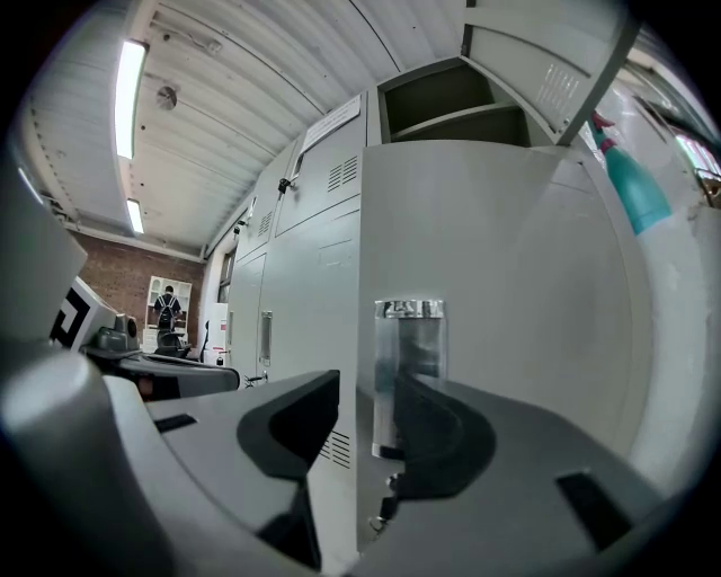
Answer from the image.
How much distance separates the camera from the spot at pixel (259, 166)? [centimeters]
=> The depth is 153.3 centimeters.
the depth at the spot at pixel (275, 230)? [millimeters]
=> It's roughly 378 millimeters from the lens.
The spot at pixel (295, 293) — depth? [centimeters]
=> 28.0 centimeters or so.
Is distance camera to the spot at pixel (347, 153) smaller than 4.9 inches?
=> no
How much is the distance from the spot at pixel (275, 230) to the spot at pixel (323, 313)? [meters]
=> I'd say 0.280 meters.
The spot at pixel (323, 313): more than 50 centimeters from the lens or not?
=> no
